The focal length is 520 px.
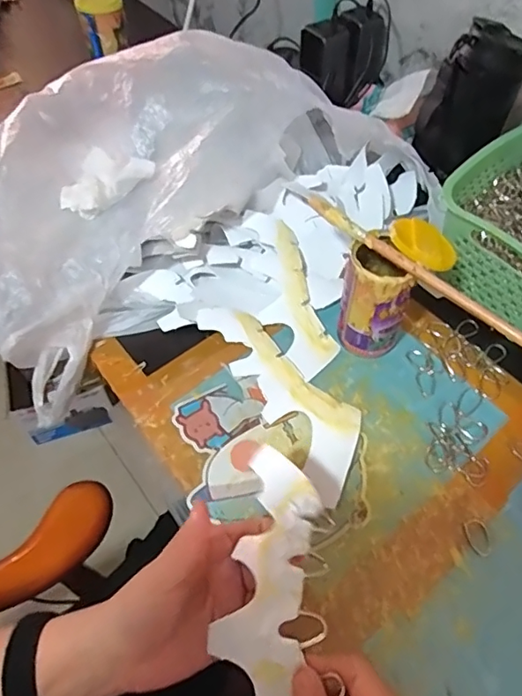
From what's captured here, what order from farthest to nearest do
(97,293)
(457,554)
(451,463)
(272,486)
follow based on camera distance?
1. (97,293)
2. (451,463)
3. (457,554)
4. (272,486)

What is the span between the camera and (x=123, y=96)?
59.6 centimetres

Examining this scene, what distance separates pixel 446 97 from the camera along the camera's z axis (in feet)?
1.89

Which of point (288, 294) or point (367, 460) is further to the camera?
point (288, 294)

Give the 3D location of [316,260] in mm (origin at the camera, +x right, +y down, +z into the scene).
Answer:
(64, -100, 585)

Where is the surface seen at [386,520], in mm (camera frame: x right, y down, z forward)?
(107, 144, 447)

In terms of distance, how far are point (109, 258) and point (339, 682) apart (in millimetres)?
413

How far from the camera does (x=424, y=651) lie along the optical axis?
396 mm

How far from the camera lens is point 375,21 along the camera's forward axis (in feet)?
2.29

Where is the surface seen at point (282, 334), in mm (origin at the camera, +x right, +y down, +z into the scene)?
(23, -15, 551)

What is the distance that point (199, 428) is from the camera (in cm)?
49.7

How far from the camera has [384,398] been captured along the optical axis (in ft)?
1.67

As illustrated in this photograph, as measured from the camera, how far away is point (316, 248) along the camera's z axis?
1.937 ft

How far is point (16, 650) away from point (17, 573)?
18.3 centimetres

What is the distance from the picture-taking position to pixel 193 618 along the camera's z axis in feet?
1.13

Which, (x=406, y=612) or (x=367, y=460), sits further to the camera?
(x=367, y=460)

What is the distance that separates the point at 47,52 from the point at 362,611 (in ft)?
3.72

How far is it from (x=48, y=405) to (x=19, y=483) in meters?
0.83

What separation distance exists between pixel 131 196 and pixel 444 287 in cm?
34.1

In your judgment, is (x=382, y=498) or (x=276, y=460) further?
(x=382, y=498)

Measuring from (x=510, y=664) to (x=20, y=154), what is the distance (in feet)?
2.11

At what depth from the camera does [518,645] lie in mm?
396

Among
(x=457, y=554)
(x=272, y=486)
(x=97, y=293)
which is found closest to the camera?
(x=272, y=486)
